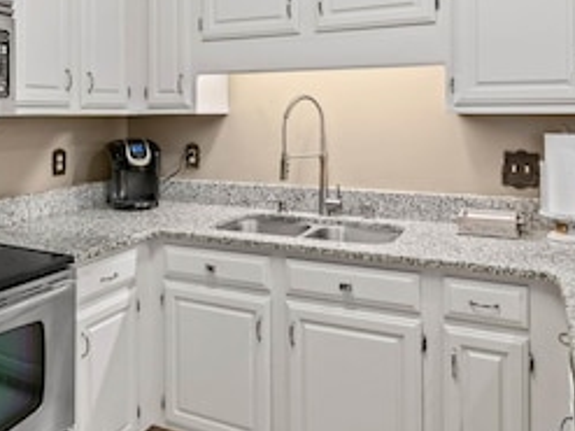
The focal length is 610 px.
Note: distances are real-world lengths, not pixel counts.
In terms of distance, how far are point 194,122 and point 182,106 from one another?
0.98ft

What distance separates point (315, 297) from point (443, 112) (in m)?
0.96

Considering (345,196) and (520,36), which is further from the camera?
(345,196)

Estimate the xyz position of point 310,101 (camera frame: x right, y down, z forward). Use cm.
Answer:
(10, -54, 278)

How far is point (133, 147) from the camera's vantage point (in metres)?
2.82

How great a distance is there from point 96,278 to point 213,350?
552mm

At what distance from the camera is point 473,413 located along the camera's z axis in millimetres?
2090

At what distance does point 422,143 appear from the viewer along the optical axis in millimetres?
2621

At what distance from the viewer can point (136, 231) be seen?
7.76 feet

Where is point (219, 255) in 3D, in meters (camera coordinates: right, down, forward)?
(-0.27, 0.13, 2.34)

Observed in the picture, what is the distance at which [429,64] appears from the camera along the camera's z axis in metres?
2.29

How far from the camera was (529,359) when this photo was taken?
78.3 inches

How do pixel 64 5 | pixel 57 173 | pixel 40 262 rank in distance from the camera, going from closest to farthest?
pixel 40 262 < pixel 64 5 < pixel 57 173

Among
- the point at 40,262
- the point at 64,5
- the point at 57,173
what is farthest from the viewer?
the point at 57,173

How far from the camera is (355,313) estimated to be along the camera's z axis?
85.9 inches

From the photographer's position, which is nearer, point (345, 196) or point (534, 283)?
point (534, 283)

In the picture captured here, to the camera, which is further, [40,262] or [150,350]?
[150,350]

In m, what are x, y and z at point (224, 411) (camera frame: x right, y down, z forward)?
(-0.26, 0.72, 2.45)

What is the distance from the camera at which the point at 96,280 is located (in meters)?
2.15

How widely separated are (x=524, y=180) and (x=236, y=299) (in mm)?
1213

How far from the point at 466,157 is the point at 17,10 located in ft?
6.13

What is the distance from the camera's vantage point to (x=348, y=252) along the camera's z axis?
2120 millimetres

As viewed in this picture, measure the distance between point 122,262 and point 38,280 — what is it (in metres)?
0.49
